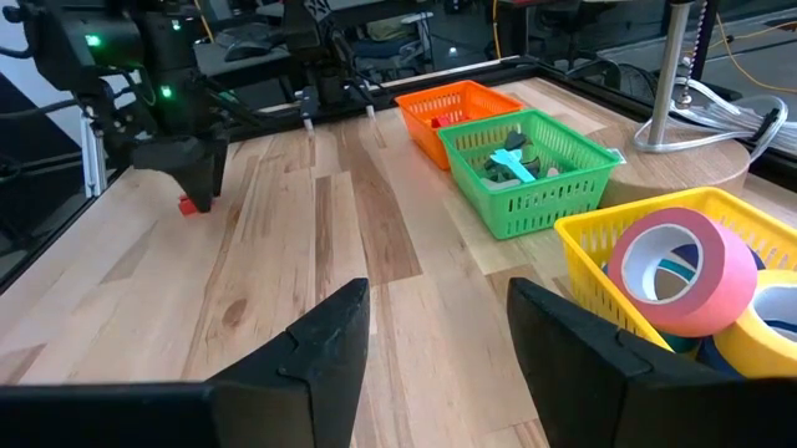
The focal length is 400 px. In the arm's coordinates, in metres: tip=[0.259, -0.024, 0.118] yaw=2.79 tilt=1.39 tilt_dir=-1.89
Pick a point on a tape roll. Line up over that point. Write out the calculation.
Tape roll: at (679, 270)
Spot straight below the gripper: below the image
Offset right in the image ≈ 0.135 m
Offset up in the image ≈ 0.104 m
Image right, in the arm's axes = (cos(yaw), sin(yaw)) = (cos(2.79), sin(2.79)) = (-0.939, 0.344)
Image up, in the arm's axes = (-sin(yaw), cos(yaw)) = (-0.344, -0.939)
Move = offset right × image right + offset up × image up = 0.135 × (-0.939, 0.344) + 0.104 × (-0.344, -0.939) = (-0.163, -0.051) m
New position = tip + move = (0.259, -0.024) + (-0.163, -0.051) = (0.096, -0.075) m
Distance to move = √((-0.163)² + (-0.051)²) = 0.171 m
Lined up already (within 0.02 m)? 0.171 ≥ 0.02, so no
